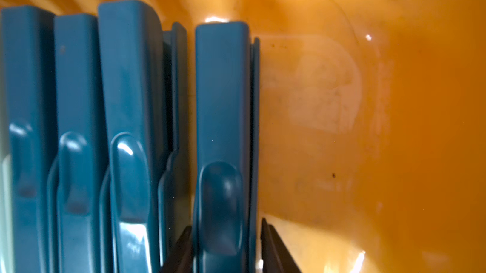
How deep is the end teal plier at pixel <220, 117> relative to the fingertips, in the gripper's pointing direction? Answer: 0.8 cm.
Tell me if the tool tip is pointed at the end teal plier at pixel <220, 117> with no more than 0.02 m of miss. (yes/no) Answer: No.
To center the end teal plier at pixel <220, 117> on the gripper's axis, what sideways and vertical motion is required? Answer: 0.6 cm to the left / 5.4 cm up.
